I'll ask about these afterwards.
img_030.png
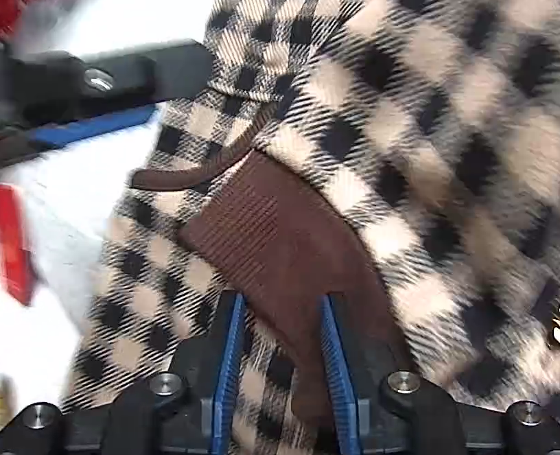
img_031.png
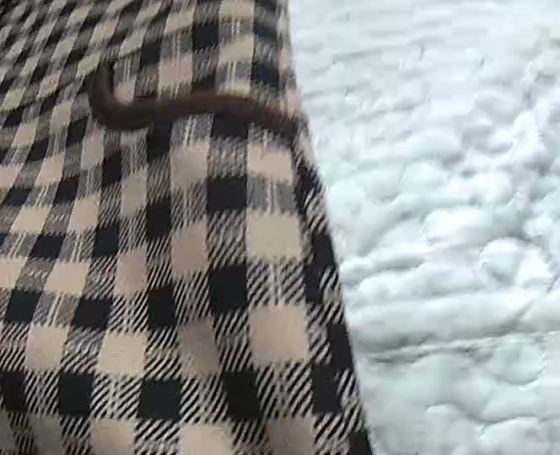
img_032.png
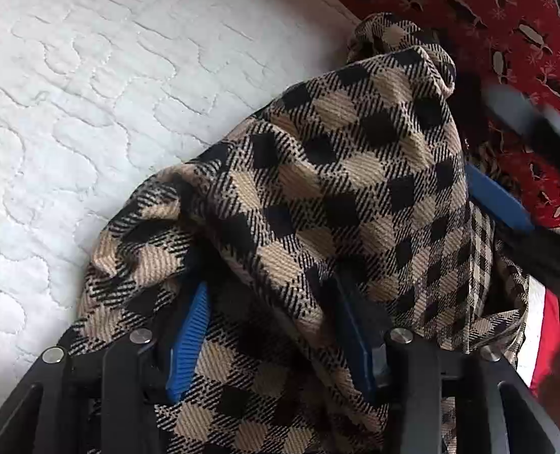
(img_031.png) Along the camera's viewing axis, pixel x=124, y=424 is 11.0 cm out.
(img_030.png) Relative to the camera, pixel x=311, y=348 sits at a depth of 13.7 cm.
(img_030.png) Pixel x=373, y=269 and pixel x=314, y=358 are 3.6 cm apart.
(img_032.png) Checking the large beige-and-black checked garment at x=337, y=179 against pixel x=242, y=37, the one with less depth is the large beige-and-black checked garment at x=337, y=179.
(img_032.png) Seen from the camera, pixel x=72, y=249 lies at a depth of 10.8 cm.
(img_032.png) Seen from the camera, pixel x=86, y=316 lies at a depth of 9.6 cm.
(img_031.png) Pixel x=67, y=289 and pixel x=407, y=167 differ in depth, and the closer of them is pixel x=67, y=289.
